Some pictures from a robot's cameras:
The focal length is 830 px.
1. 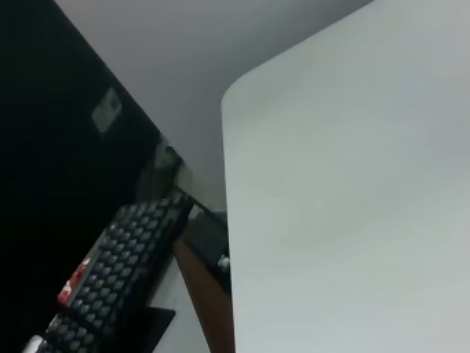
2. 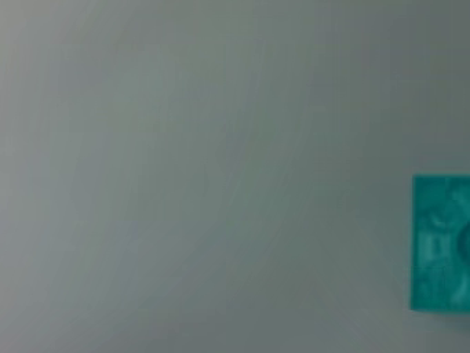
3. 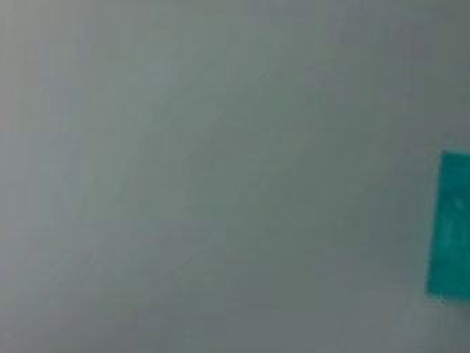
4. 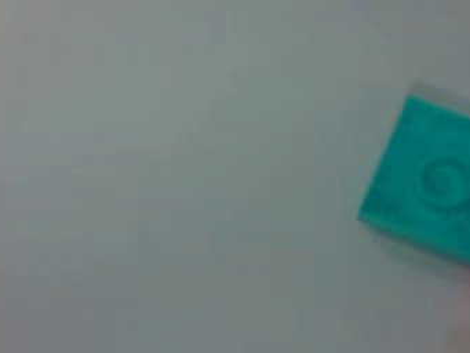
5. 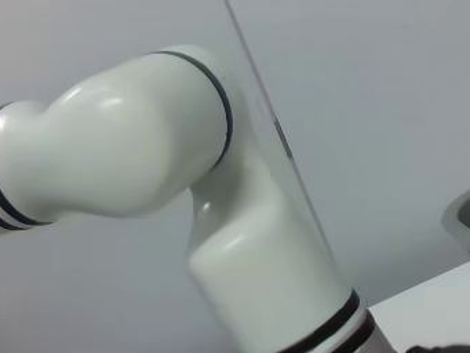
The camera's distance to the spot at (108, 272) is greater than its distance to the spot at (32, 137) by 19.5 inches.
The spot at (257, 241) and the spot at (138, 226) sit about 19.1 inches from each other.
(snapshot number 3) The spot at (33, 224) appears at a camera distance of 8.4 inches.
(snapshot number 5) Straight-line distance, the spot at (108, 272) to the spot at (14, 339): 5.1 inches.
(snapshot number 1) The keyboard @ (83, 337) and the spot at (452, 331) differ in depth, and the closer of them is the spot at (452, 331).
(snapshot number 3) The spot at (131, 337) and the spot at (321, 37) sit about 3.4 inches from each other.
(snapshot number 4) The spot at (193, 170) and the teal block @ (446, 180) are 2.5 inches apart.
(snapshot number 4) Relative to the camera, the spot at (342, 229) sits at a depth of 8.1 inches.
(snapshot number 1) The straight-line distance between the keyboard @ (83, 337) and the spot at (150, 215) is 7.1 inches.
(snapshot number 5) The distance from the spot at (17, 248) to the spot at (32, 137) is 20.1 inches.
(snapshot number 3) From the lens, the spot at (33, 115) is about 8.6 inches away.
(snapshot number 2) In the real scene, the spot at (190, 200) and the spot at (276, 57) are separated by 1.7 inches, point to point.
